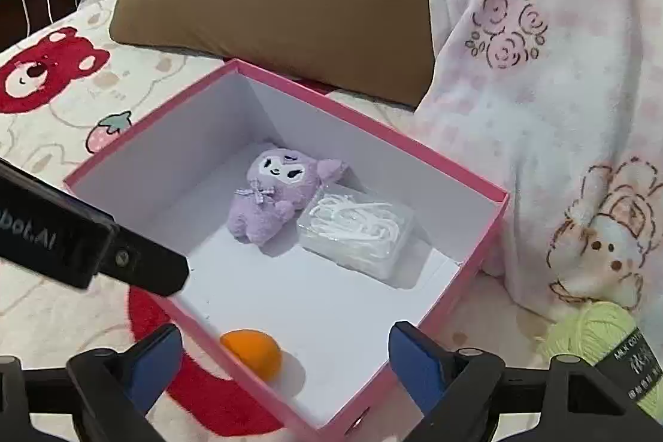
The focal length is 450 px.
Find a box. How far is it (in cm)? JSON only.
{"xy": [168, 179], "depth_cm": 43.1}
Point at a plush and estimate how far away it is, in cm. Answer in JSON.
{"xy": [285, 179], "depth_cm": 40.5}
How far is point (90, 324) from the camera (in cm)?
37.6
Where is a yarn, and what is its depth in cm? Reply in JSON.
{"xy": [591, 333], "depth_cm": 25.3}
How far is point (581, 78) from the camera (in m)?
0.26
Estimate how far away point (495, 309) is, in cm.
34.5
